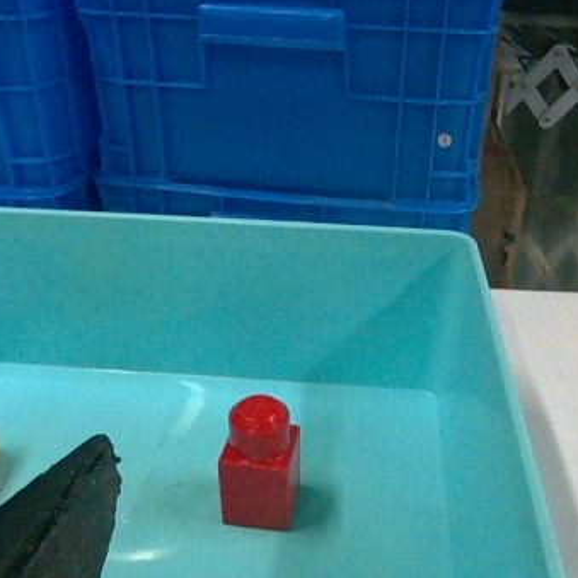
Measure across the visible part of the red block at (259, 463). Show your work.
Physical size ≈ 6.1 cm
Edge pixels: (259, 394), (259, 527)
Apparent size = 527 - 394 = 133 px
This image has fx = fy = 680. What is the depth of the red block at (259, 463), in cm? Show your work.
Distance = focal length * physical size / apparent size = 680 * 6.1 / 133 = 31.2 cm
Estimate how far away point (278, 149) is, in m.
0.53
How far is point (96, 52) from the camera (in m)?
0.51
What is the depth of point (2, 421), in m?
0.37
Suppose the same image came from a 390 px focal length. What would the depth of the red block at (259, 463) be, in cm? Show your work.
Distance = focal length * physical size / apparent size = 390 * 6.1 / 133 = 17.9 cm
